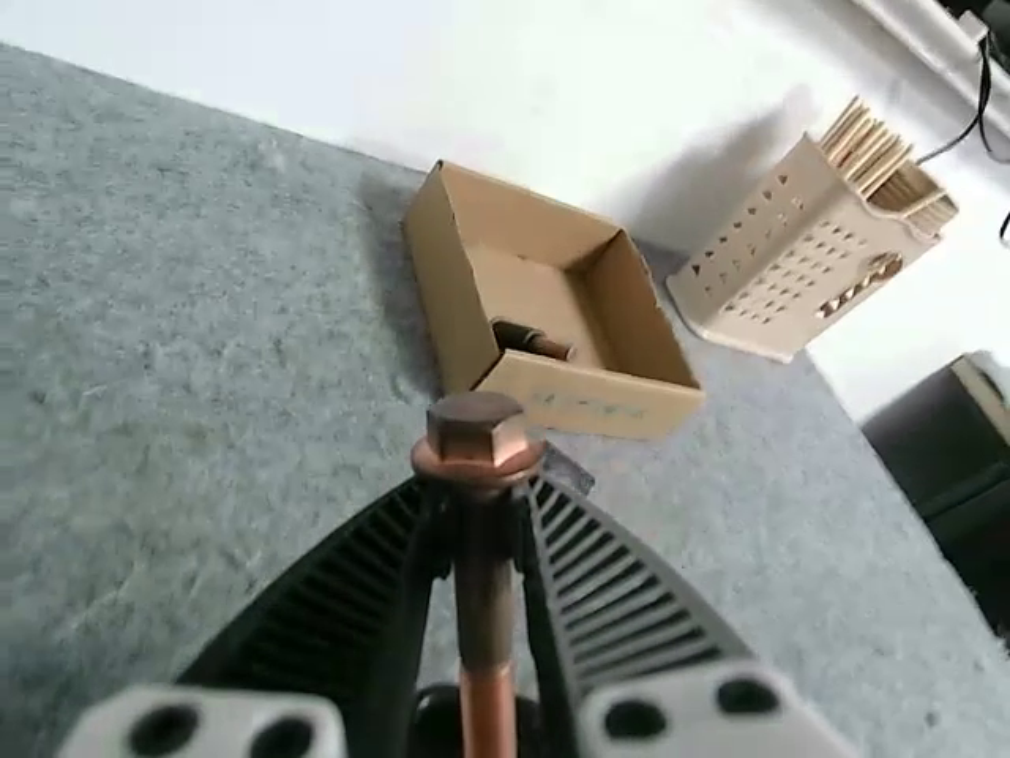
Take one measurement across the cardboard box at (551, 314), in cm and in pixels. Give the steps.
True size ~ 18.2 cm
Opposite edges: (411, 265), (688, 362)
Size in pixels = sqrt((688 - 411)**2 + (362 - 265)**2) = 293 px
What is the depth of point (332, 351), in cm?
35.5
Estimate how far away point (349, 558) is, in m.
0.107
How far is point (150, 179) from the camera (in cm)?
36.0
